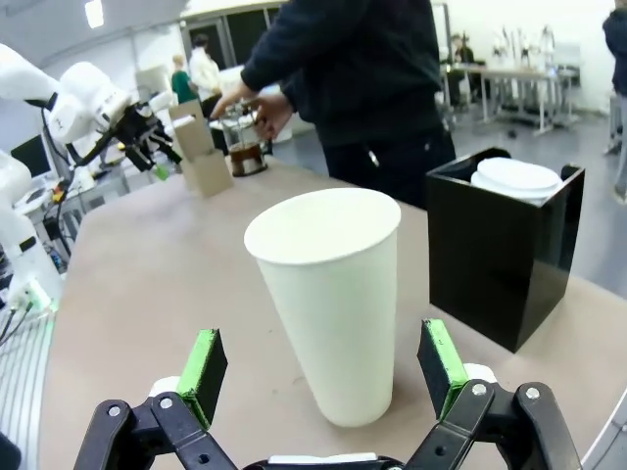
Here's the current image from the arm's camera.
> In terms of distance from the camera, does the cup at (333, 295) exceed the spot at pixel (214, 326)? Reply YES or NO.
NO
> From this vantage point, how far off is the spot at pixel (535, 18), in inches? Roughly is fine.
158 inches, roughly.
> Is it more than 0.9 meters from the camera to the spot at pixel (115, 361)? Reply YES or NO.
NO
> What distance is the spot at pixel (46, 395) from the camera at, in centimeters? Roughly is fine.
That's 32 centimeters.
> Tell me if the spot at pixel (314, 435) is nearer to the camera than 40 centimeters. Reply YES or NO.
YES
